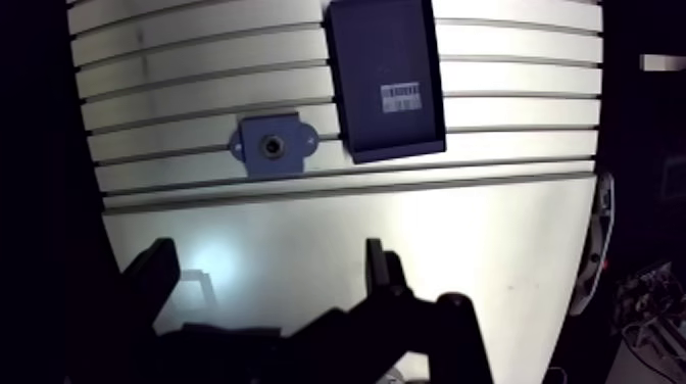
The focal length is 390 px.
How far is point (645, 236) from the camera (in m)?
1.719
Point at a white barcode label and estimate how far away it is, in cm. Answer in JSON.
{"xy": [401, 96], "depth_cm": 49.1}
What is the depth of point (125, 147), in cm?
50.8
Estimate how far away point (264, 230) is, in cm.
55.4
